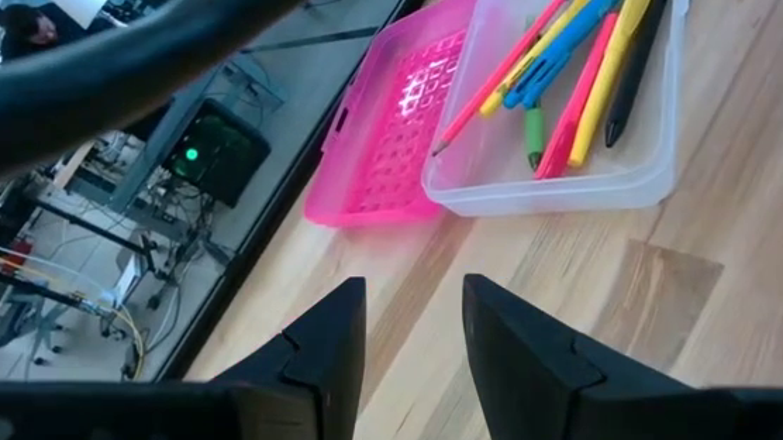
Is the direct distance between the pink highlighter at (558, 151) and the gripper's fingertips over 400 millimeters? Return a boolean. False
For the gripper to distance itself from the black pen at (633, 72), does it need to move left or right? Left
Toward the pink highlighter at (558, 151), does the black pen at (633, 72) need to move up or down in the image? Down
